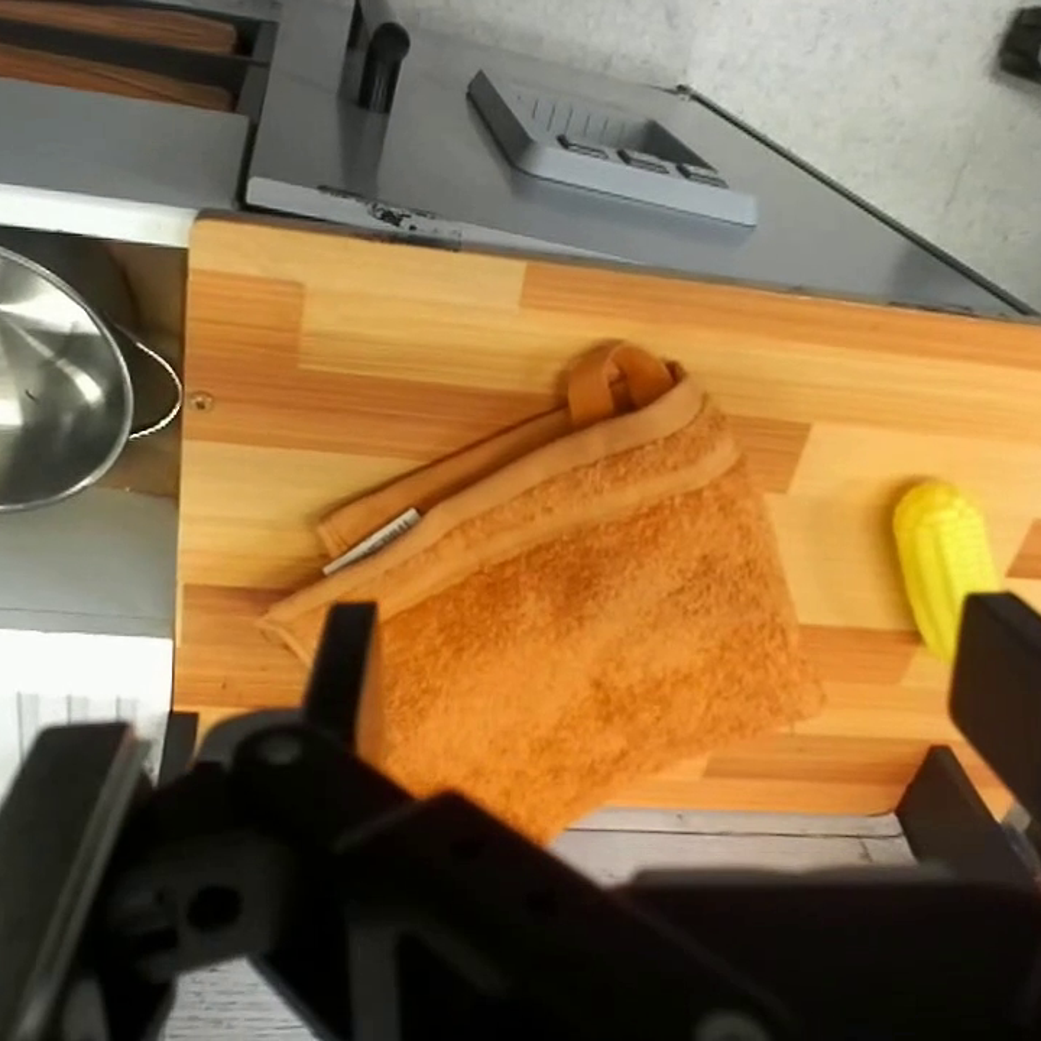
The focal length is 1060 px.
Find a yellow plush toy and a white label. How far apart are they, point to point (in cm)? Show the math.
Yellow plush toy: pixel (939, 555), depth ≈ 40.7 cm
White label: pixel (373, 541), depth ≈ 37.8 cm
Difference across the image ≈ 21.4 cm
Depth difference = 40.7 - 37.8 = 2.9 cm
Straight-line distance = √(difference across the image² + depth difference²) = √(21.4² + 2.9²) = 21.6 cm
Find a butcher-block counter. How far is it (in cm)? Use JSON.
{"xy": [440, 326], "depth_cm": 35.0}
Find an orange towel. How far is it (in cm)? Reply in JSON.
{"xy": [584, 636], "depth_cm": 40.0}
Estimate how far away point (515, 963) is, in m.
0.078
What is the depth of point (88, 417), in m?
0.413
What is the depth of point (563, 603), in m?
0.391
